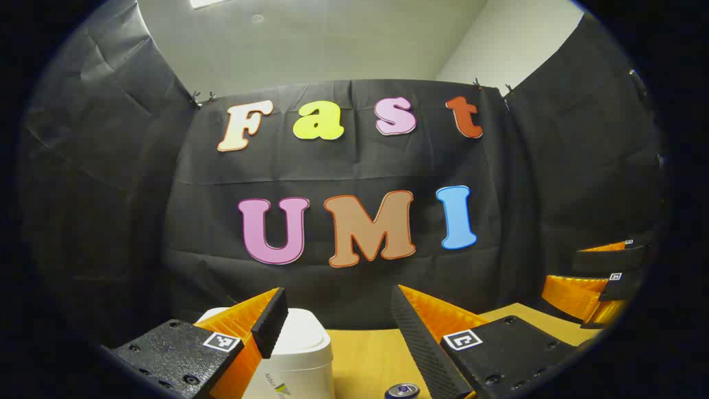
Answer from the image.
What is the depth value of the surface at <339, 198>? [cm] Answer in a sentence.
Answer: That's 76.7 centimetres.
Is the surface at <396, 237> less than 58 centimetres away from where the picture was taken?
Answer: No
How far is the surface at <245, 143> from me, looking through this camera? [cm] Tell me briefly.
Answer: Somewhere near 85.1 centimetres.
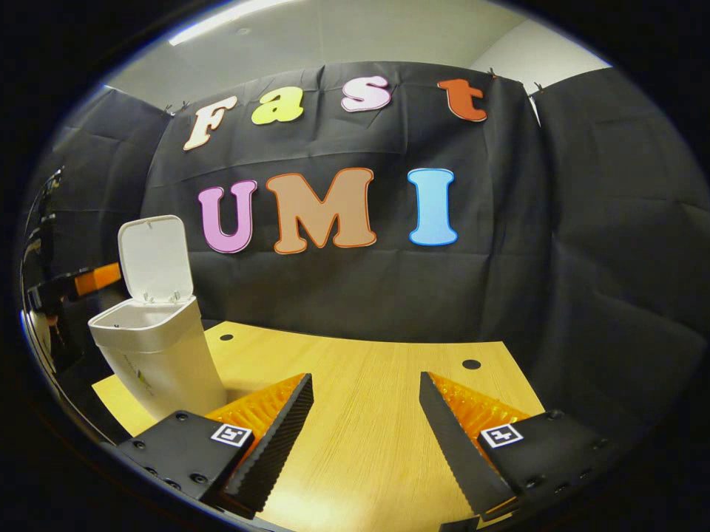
What is the depth value of the surface at <390, 186>? [cm] Answer in a sentence.
Answer: That's 75.2 centimetres.
Is the bare wooden table seen at <370, 421> less than 20 centimetres away from where the picture was taken?
Answer: No
How far is the surface at <246, 267> from me, looking through this camera? [cm] Tell me briefly.
Answer: Somewhere near 83.4 centimetres.
